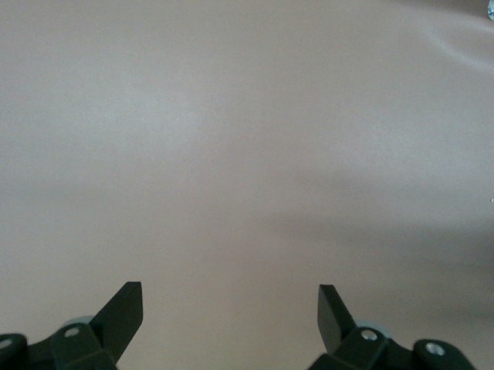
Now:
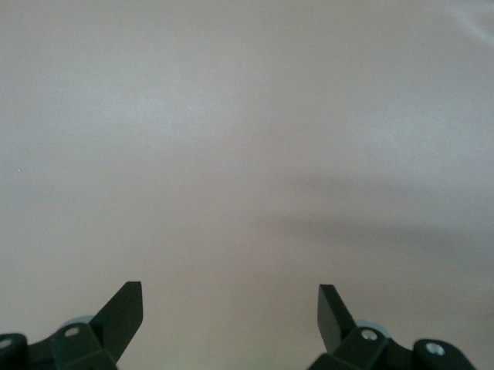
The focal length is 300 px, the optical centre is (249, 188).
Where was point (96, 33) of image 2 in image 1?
[45, 38]
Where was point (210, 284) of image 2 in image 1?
[165, 305]
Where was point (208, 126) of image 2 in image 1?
[164, 139]
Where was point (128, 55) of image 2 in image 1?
[79, 63]
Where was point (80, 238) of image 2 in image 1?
[27, 255]
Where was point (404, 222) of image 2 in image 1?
[371, 243]
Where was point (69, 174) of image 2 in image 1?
[15, 187]
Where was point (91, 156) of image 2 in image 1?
[39, 168]
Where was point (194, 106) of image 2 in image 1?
[149, 118]
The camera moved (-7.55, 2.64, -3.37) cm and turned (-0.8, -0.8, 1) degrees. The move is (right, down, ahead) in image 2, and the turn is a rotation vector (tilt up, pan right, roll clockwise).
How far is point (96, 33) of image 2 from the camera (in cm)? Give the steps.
Same point in image 1: (45, 38)
Lens distortion: small
Corrected for the turn = (45, 38) rotated by (0.8, 0.8, -1) degrees = (47, 38)
Shift in x = 47 - 96 = -49 px
Pixels from centre = 47 - 249 = -202 px
Depth = (focal length * move right - pixels from centre * move ahead) / shift = (300 * (-7.55) - (-202) * (-3.37)) / (-49) = (-2265 - 680.74) / (-49) = -2945.74 / (-49) = 60.1 cm
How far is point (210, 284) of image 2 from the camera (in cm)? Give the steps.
Same point in image 1: (165, 305)
Lens distortion: small
Corrected for the turn = (165, 305) rotated by (0.8, 0.8, -1) degrees = (172, 301)
Shift in x = 172 - 210 = -38 px
Pixels from centre = 172 - 249 = -77 px
Depth = (focal length * move right - pixels from centre * move ahead) / shift = (300 * (-7.55) - (-77) * (-3.37)) / (-38) = (-2265 - 259.49) / (-38) = -2524.49 / (-38) = 66.4 cm
